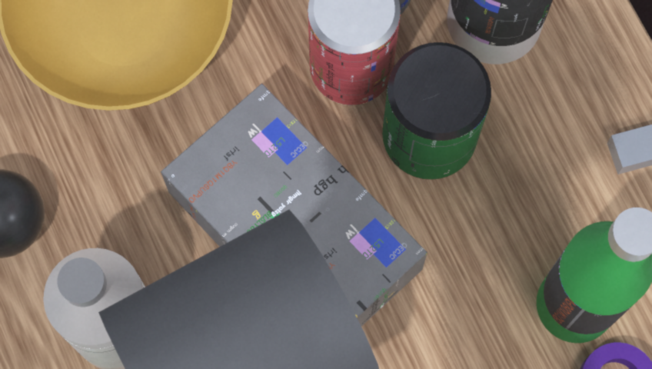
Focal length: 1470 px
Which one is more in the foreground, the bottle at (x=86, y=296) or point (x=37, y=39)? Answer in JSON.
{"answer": "bottle at (x=86, y=296)"}
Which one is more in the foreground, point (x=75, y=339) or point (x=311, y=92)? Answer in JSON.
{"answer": "point (x=75, y=339)"}
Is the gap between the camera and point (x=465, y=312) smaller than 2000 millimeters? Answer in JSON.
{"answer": true}
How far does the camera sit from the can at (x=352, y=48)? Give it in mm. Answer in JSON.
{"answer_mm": 1042}
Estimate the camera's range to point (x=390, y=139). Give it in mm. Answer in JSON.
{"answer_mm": 1104}
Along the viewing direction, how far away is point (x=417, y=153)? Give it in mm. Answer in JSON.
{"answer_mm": 1079}
